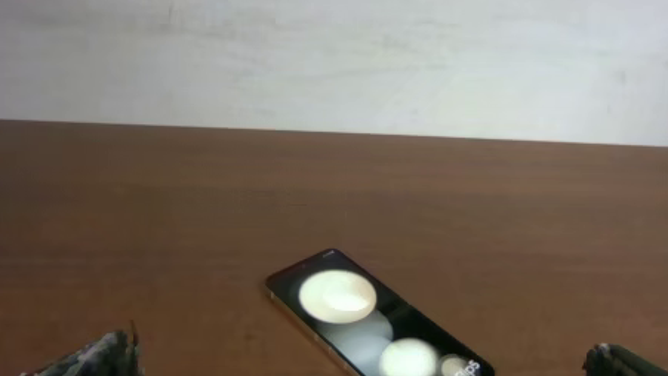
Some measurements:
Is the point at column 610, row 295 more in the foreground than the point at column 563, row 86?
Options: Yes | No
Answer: Yes
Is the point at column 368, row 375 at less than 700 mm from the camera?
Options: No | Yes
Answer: Yes
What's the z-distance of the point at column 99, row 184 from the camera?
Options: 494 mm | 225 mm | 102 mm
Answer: 494 mm
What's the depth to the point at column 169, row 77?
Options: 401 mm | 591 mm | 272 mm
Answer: 591 mm
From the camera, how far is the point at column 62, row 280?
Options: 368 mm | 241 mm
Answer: 368 mm
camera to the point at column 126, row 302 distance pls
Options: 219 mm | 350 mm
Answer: 350 mm
